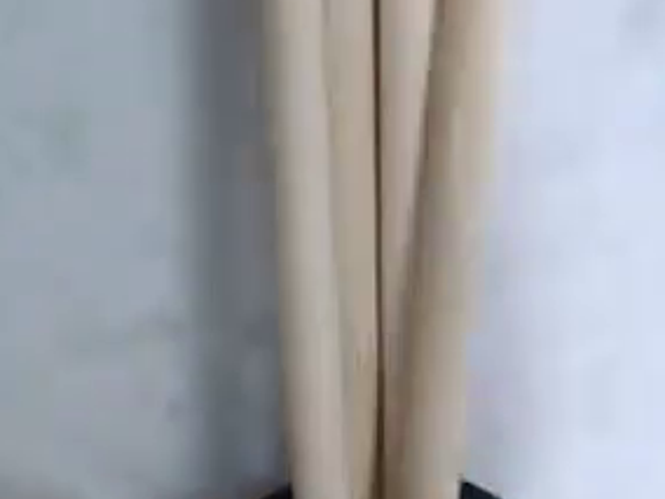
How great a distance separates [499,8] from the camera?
0.117m

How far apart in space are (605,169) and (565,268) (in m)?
0.012

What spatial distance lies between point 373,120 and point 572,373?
39mm

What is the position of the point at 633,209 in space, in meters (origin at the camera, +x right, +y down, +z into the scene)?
(0.035, -0.005, 0.121)

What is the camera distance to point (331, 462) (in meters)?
0.116

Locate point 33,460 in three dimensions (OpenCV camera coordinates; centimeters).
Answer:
(-3.6, 2.6, 13.0)

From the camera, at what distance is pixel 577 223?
0.122 m

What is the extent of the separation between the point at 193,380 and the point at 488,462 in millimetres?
38

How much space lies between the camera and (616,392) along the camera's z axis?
0.125 meters

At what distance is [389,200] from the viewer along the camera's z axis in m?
0.119

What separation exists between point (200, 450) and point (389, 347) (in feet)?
0.090

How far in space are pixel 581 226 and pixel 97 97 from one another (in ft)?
0.184

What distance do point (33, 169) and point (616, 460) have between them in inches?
3.02

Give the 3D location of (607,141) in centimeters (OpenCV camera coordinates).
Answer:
(3.1, -1.2, 12.0)

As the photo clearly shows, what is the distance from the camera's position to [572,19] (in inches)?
4.63

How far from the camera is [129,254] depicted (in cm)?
12.4

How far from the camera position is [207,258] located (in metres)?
0.124

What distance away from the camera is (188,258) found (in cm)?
12.4
